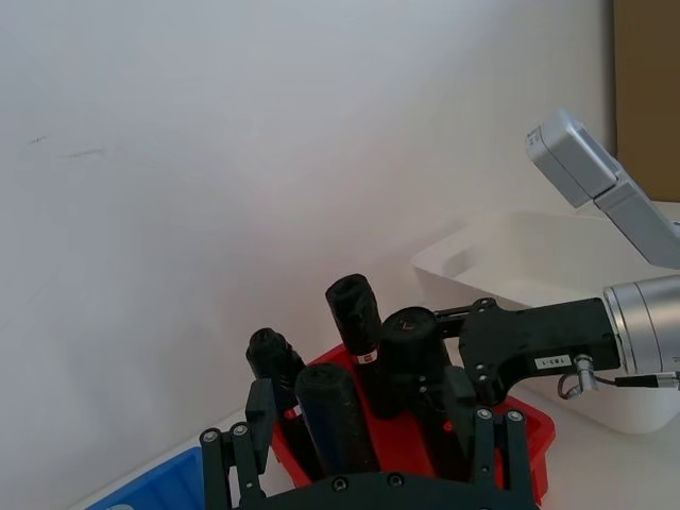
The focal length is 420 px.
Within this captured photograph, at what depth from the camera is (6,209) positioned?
0.392 metres

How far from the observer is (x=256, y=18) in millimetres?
474

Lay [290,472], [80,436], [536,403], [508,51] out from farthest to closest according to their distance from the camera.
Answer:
1. [508,51]
2. [80,436]
3. [536,403]
4. [290,472]

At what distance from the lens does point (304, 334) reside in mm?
568

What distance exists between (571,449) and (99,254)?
48.9 cm

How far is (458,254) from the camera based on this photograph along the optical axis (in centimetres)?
58.6

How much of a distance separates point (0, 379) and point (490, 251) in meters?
0.602

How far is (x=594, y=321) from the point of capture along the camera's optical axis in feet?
0.822

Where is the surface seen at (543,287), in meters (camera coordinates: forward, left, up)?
(0.589, -0.284, -0.053)

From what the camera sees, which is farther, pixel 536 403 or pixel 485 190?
pixel 485 190

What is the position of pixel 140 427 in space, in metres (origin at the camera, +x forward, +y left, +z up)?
(0.481, 0.233, -0.206)

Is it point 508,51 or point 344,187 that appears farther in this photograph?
point 508,51

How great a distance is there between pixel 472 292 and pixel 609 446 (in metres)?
0.175

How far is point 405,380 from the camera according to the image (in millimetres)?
323

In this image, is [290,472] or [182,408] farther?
[182,408]

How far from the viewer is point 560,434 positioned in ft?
1.237

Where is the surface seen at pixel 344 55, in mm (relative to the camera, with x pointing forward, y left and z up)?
(532, -3, 247)

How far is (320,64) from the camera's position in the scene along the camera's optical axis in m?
0.519

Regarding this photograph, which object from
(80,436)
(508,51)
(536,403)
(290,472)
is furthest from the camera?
(508,51)

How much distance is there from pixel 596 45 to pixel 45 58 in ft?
2.800

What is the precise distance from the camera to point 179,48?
441mm

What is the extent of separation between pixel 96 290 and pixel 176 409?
171 millimetres

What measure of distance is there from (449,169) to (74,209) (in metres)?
0.497
